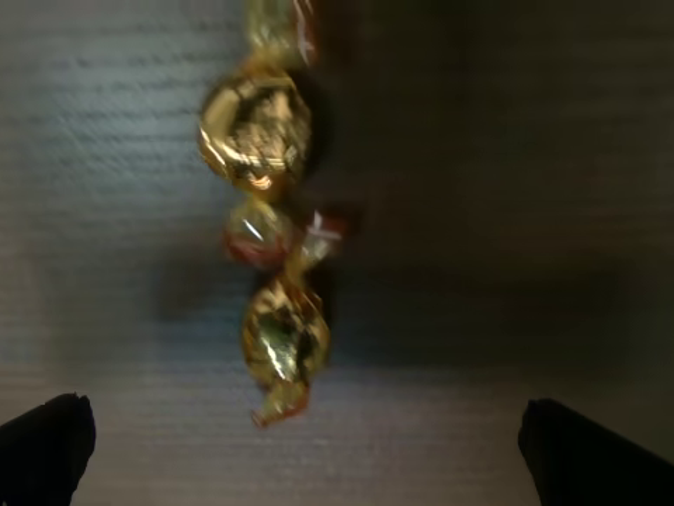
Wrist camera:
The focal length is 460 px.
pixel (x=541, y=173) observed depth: 10.4 cm.
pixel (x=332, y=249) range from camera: 10.4 cm.
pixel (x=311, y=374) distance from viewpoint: 10.9 cm.
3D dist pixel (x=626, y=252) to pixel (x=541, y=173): 3.0 cm.
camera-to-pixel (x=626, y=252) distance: 11.1 cm.
